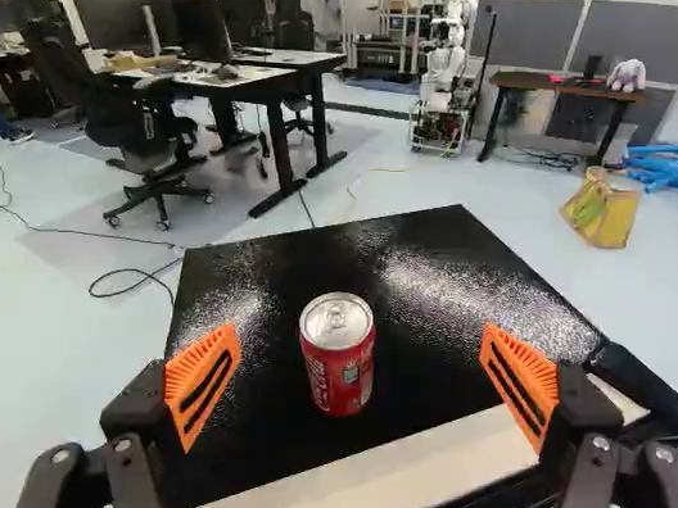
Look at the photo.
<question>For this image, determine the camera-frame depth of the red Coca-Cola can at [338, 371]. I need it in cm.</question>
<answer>Roughly 23.9 cm from the viewpoint.</answer>
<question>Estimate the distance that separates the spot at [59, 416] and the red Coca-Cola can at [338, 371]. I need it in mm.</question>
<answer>approx 1332 mm</answer>
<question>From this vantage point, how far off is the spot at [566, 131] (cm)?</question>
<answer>The spot at [566, 131] sits about 268.9 cm away.</answer>
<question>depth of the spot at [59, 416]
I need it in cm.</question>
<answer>The camera is 105.9 cm from the spot at [59, 416].</answer>
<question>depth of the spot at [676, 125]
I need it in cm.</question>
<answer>About 238.2 cm from the camera.</answer>
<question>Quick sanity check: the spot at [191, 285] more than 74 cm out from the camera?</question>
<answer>no</answer>
